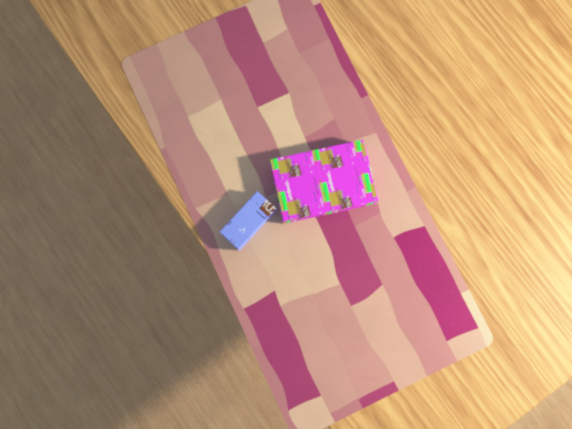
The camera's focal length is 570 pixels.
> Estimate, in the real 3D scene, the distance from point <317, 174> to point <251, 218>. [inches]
3.8
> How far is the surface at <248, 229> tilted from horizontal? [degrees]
1
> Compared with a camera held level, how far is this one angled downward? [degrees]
82
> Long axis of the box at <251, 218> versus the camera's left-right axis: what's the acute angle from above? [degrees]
48
